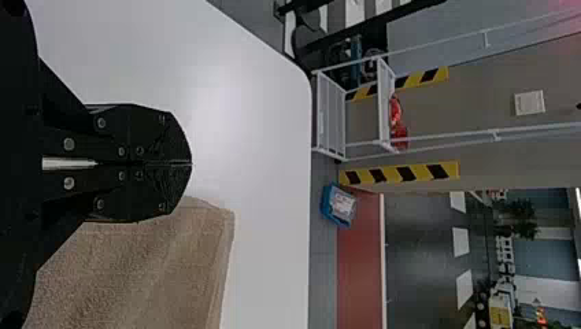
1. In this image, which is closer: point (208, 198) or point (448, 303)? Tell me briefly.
That would be point (208, 198).
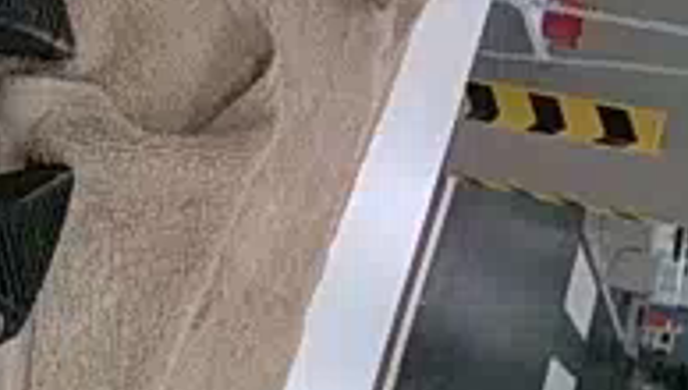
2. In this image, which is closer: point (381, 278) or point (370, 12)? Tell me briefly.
That would be point (370, 12).
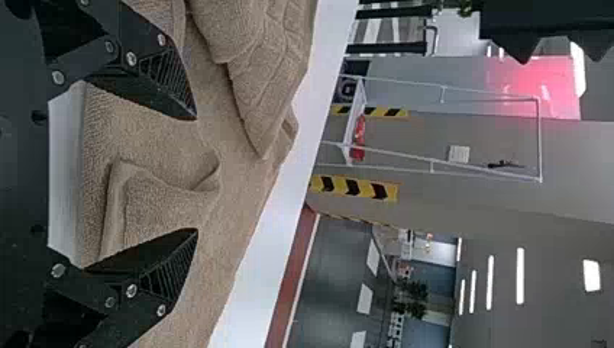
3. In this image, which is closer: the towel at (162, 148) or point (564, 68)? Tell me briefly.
That would be the towel at (162, 148).
